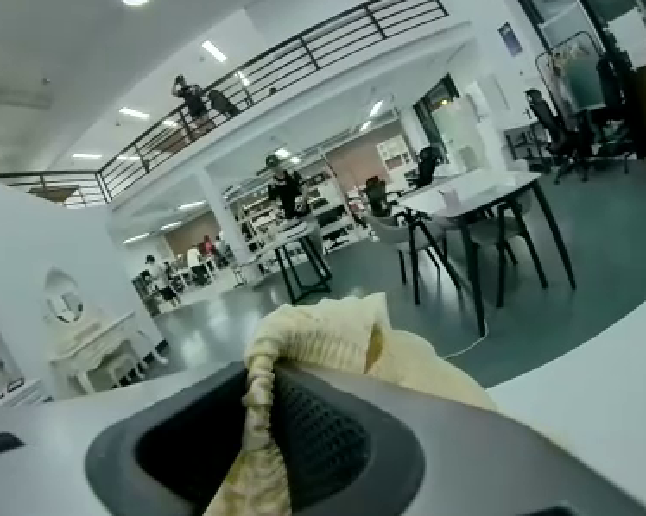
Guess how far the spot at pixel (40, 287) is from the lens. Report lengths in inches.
65.8 in
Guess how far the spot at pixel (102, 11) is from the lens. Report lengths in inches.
90.4 in
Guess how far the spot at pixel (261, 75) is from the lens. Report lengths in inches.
161.6 in
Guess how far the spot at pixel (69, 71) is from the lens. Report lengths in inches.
117.9 in
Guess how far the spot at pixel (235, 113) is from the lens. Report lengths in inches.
171.4 in
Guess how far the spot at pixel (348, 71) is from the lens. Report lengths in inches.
146.9 in
